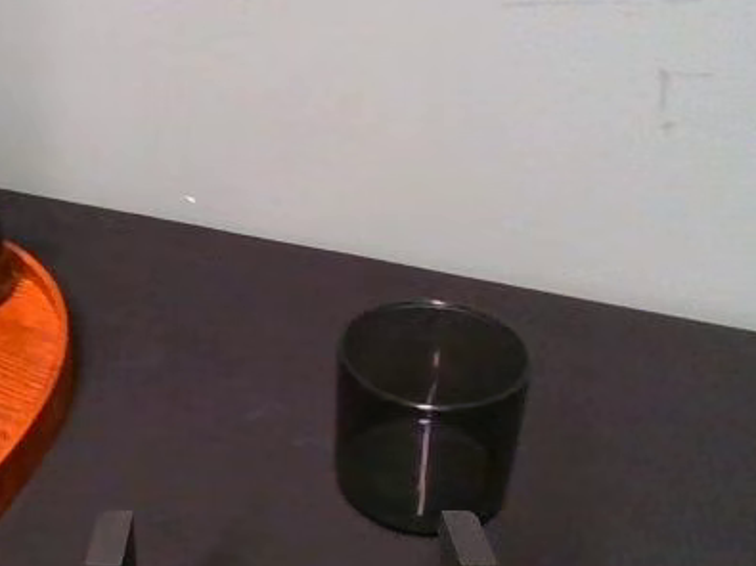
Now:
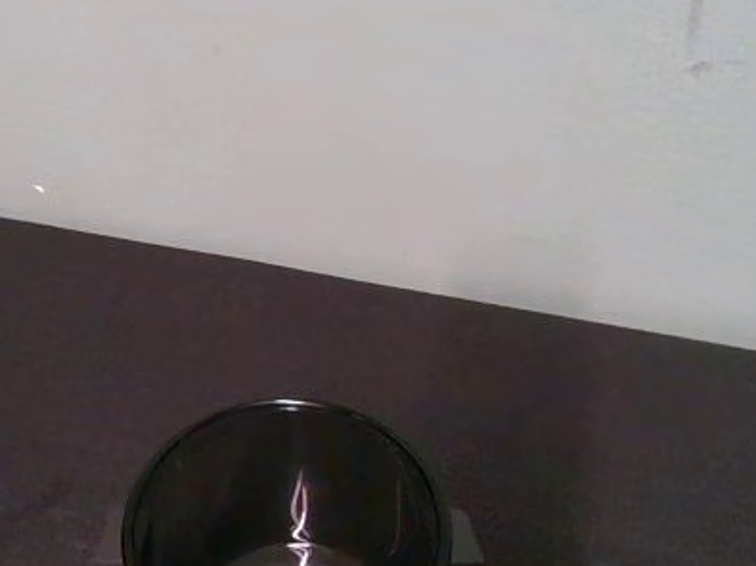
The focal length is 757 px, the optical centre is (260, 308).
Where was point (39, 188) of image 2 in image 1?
[190, 199]
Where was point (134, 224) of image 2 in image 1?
[263, 226]
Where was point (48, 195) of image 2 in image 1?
[196, 204]
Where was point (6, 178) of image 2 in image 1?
[169, 188]
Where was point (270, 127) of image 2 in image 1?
[376, 156]
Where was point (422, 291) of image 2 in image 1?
[474, 280]
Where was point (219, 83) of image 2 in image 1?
[343, 124]
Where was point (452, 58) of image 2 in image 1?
[507, 113]
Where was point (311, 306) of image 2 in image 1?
[396, 282]
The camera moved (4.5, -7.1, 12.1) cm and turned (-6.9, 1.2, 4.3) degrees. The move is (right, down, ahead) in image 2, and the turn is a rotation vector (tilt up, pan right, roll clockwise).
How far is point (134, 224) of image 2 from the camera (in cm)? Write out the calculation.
Same point in image 1: (263, 226)
Lens distortion: small
Corrected for the turn = (263, 226) rotated by (6.9, -1.2, -4.3) degrees = (237, 133)
Parallax in x = 237 - 134 = 103 px
Pixels from centre = 237 - 260 = -23 px
Depth = (focal length * move right - pixels from centre * move ahead) / parallax = (757 * 4.5 - (-23) * 12.1) / 103 = (3406.5 - (-278.3)) / 103 = 3684.8 / 103 = 35.8 cm
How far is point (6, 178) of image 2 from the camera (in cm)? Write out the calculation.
Same point in image 1: (169, 188)
Lens distortion: small
Corrected for the turn = (169, 188) rotated by (6.9, -1.2, -4.3) degrees = (138, 100)
Parallax in x = 138 - 6 = 132 px
Pixels from centre = 138 - 260 = -122 px
Depth = (focal length * move right - pixels from centre * move ahead) / parallax = (757 * 4.5 - (-122) * 12.1) / 132 = (3406.5 - (-1476.2)) / 132 = 4882.7 / 132 = 37.0 cm
